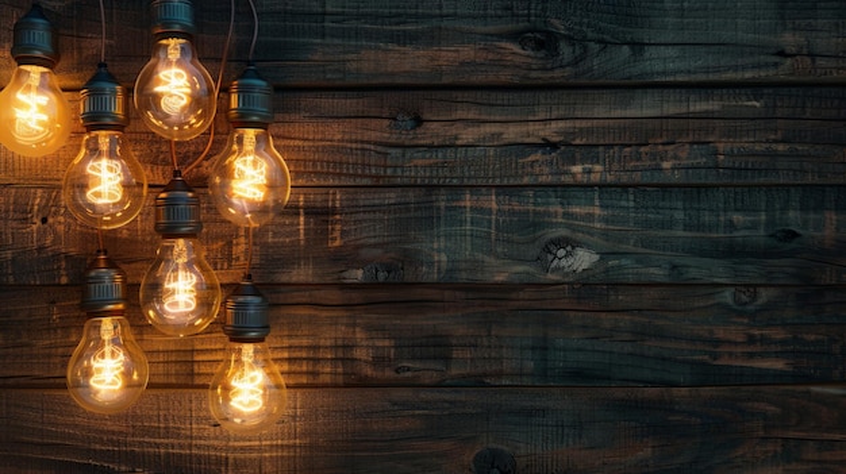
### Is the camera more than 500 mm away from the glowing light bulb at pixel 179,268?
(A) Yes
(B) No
A

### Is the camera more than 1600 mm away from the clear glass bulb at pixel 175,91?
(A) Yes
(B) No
B

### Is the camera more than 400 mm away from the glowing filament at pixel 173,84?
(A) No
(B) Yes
B

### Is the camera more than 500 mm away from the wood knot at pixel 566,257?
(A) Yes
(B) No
A

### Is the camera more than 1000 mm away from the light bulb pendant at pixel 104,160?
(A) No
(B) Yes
A

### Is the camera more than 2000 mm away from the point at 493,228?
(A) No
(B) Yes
A

